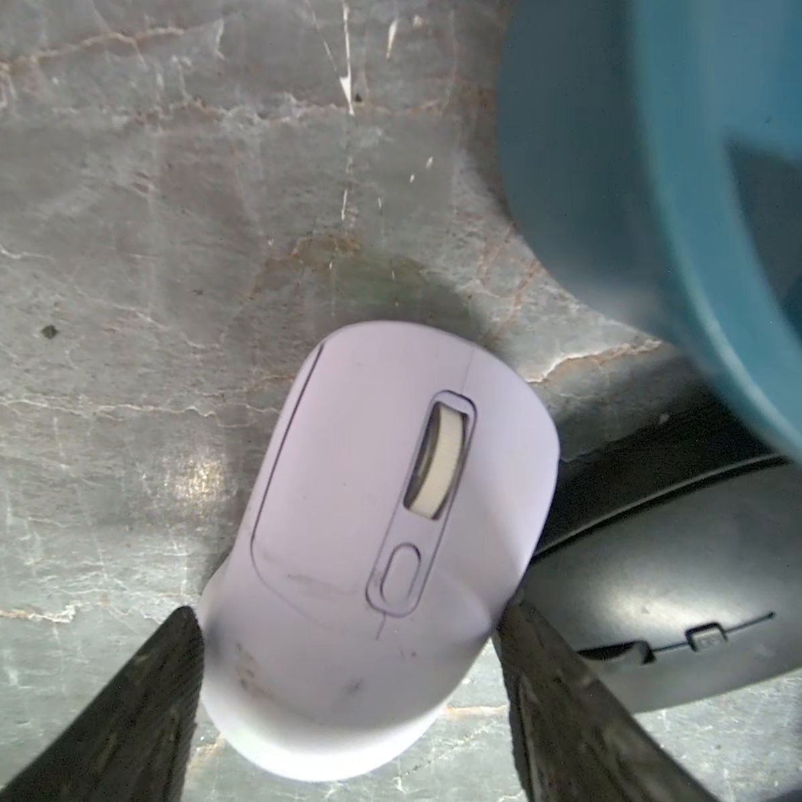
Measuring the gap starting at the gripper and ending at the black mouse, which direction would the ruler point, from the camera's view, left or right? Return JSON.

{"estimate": "right"}

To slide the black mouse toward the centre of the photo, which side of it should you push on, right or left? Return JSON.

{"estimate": "right"}

